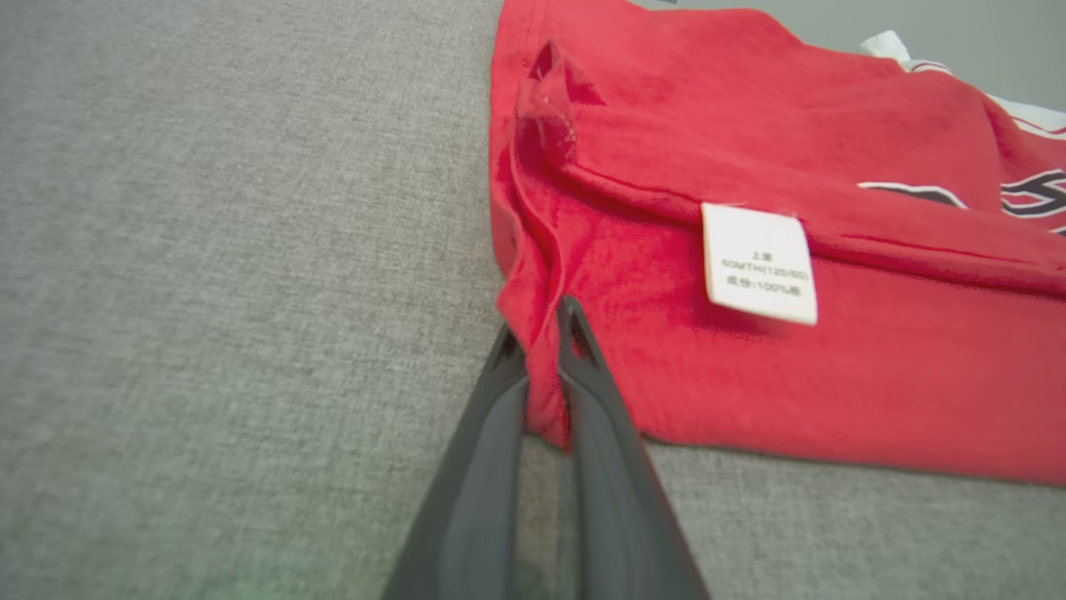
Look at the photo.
If the red garment @ [942, 277] gets towed away from the middle of the image, which side goes first, left or right? Answer in JSON. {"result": "right"}
Which side should I shove the red garment @ [942, 277] from, left or right, so it slides out of the frame across the more distant side edge? Answer in JSON. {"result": "right"}
